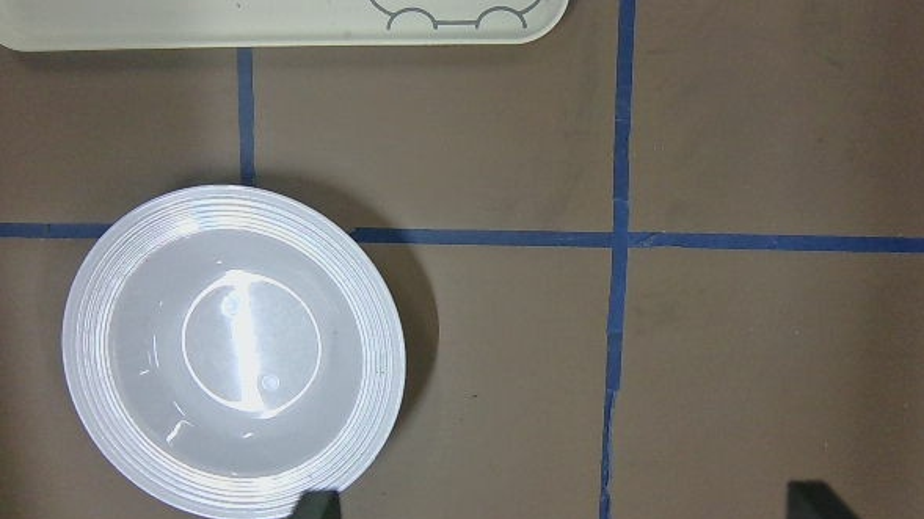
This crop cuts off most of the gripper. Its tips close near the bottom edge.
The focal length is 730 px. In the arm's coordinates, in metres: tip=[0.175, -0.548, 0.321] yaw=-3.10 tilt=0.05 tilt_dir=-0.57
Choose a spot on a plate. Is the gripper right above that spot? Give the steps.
Plate: pixel (231, 350)
Spot straight below the gripper: (546, 285)
Gap right in the image ≈ -0.214 m
Gap up in the image ≈ -0.040 m
Image right, in the arm's axes = (cos(yaw), sin(yaw)) = (cos(-3.10), sin(-3.10)) = (-0.999, -0.042)
Image up, in the arm's axes = (-sin(yaw), cos(yaw)) = (0.042, -0.999)
Move = gap right × image right + gap up × image up = -0.214 × (-0.999, -0.042) + (-0.040) × (0.042, -0.999) = (0.212, 0.049) m
Target = tip + move = (0.175, -0.548) + (0.212, 0.049) = (0.387, -0.499) m
Distance to move = √(0.212² + 0.049²) = 0.218 m
Lined up (within 0.02 m)? 0.218 ≥ 0.02, so no
